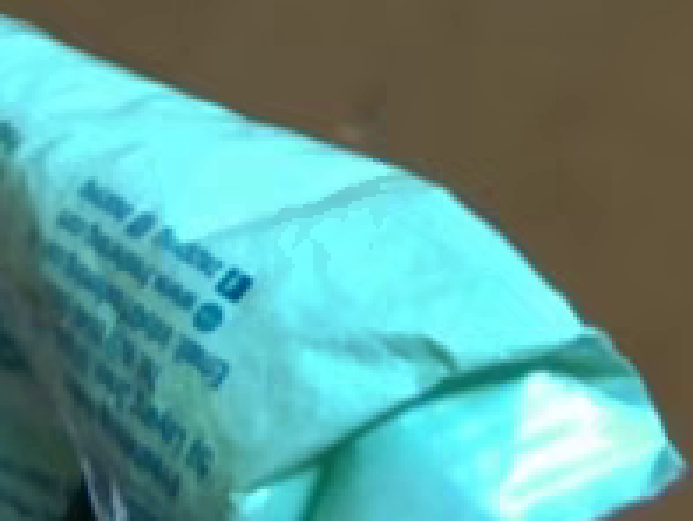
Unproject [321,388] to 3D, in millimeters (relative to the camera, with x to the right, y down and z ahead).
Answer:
(-2, 8, 70)

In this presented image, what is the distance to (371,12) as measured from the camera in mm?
248

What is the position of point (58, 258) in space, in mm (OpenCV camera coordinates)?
(-21, 0, 81)

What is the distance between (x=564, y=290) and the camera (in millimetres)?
293

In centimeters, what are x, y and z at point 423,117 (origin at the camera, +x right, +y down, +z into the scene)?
(1.8, -3.3, 26.5)

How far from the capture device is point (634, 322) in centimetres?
29.7

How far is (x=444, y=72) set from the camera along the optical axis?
25.6cm

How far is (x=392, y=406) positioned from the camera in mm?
70

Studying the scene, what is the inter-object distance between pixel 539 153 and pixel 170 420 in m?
0.206

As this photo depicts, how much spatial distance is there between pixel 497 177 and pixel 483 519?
0.208 m

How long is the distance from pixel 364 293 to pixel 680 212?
21.3 centimetres

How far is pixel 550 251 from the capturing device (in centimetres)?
28.6

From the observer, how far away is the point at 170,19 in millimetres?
258

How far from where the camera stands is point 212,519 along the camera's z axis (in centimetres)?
6.9

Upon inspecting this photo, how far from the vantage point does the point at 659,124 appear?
0.257 metres
